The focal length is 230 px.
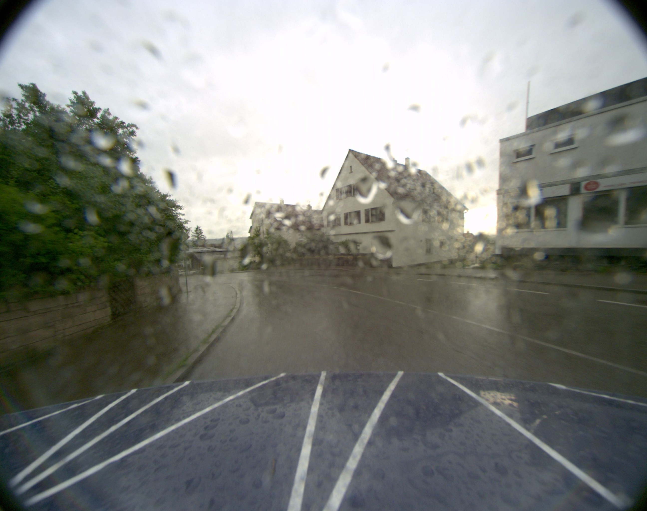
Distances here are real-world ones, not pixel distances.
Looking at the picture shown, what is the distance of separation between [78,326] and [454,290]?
10.1 metres

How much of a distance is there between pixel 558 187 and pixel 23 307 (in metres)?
17.9

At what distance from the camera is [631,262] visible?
9448 millimetres

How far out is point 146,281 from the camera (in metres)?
7.44

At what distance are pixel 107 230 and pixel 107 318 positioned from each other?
3.07 m

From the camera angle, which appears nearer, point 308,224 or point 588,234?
point 588,234

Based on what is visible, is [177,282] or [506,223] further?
[506,223]

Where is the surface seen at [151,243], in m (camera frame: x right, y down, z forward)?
(-6.43, -0.53, 8.41)

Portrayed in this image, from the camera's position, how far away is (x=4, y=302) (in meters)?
3.51

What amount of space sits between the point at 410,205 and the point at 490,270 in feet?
35.9

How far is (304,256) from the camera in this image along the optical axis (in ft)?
80.6

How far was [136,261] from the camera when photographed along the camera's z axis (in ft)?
22.5

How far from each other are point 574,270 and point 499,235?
4.05m

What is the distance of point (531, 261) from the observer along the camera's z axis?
39.4ft

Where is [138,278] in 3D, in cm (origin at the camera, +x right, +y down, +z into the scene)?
(-577, 64, 702)

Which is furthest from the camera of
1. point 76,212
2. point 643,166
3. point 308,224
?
point 308,224

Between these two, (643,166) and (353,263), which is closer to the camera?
(643,166)

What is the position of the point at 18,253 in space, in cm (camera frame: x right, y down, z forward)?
(-449, -7, 333)

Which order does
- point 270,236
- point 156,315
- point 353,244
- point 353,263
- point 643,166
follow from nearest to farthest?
point 156,315 → point 643,166 → point 353,263 → point 353,244 → point 270,236

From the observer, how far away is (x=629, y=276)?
25.6 feet

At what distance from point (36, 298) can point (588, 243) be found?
18088 millimetres

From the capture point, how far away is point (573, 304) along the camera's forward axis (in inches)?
229

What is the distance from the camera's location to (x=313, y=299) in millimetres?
8308
